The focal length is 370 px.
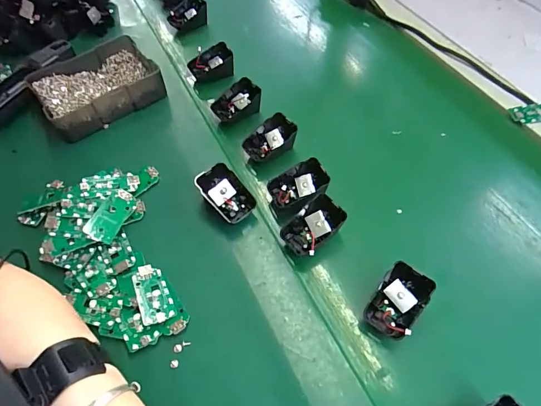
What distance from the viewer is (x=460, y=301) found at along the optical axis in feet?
1.28

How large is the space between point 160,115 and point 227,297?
0.29 meters

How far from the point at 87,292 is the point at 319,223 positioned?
0.835 ft

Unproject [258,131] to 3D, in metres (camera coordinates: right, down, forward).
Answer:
(-0.016, -0.095, 0.501)

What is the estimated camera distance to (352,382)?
336 millimetres

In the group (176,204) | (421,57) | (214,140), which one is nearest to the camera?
(176,204)

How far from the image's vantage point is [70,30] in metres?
0.63

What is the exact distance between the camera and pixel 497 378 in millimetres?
341

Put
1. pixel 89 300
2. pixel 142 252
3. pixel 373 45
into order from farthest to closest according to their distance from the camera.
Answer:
pixel 373 45, pixel 142 252, pixel 89 300

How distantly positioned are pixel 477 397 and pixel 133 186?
420 mm

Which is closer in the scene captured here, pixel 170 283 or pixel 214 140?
pixel 170 283

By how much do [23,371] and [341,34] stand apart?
725 millimetres

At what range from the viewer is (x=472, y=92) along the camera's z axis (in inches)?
22.39

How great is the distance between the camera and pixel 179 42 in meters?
0.65

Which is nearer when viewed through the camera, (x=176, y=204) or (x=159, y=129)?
(x=176, y=204)

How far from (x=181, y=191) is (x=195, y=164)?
1.80 inches

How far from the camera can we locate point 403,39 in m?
0.64

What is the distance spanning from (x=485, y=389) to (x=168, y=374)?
288mm

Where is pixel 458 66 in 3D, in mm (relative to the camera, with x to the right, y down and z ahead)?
(298, -217, 591)

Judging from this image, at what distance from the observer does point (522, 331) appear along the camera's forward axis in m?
0.37

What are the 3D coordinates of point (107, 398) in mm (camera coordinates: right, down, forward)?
(-114, 136, 260)

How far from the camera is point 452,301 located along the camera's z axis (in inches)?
15.42

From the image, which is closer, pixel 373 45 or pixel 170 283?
pixel 170 283
